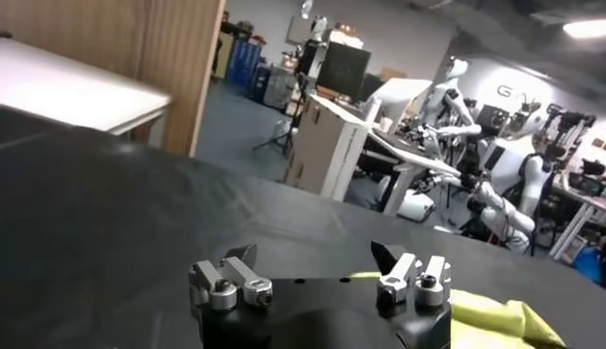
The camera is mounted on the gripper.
Question: How far from the camera would you say the surface at x=496, y=320 is? Answer in inches.
Answer: Roughly 13.8 in

Question: How far from the camera would you say the surface at x=339, y=203 is? Answer in inches.
Answer: Roughly 25.9 in

Question: How far from the camera would you say the surface at x=185, y=52 is? Answer in inches.
Answer: Roughly 43.7 in

Question: How far from the camera would you say the surface at x=37, y=181 is? Answer in inches.
Answer: Roughly 15.0 in

